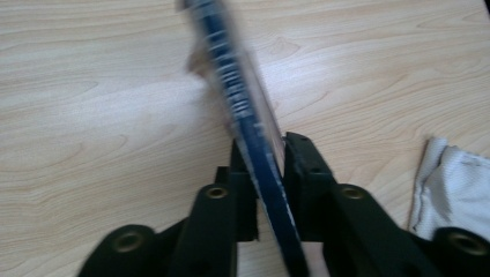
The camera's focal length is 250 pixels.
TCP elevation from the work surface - 6.3 in
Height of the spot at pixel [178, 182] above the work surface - 0.0 in
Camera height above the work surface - 10.7 in
